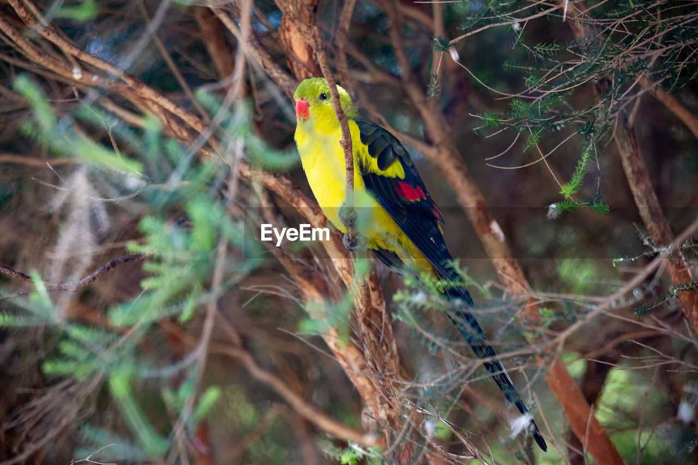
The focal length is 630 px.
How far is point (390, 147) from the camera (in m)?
0.57
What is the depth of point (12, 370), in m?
0.77
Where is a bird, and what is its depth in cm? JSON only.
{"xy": [388, 209], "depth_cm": 55.9}
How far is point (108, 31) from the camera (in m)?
0.73
